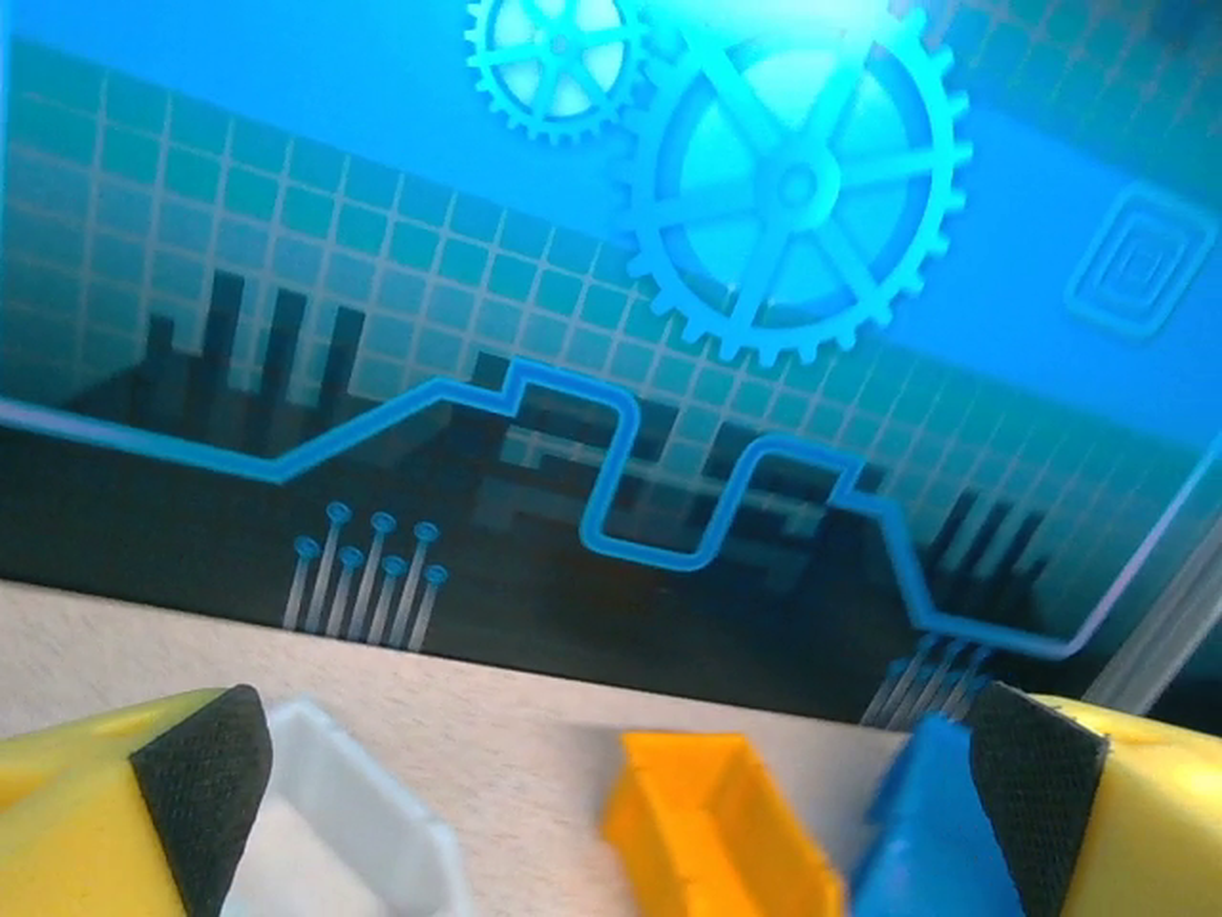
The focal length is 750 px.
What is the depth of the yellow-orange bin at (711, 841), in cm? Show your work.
Real size ≈ 14.9 cm
Edges: (602, 824), (799, 824)
Size in the image = 799 - 602 = 197 px
Distance = focal length · real size / size in the image = 750 · 14.9 / 197 = 56.7 cm
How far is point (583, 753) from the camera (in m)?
0.62
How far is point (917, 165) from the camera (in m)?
0.58
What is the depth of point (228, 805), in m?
0.09
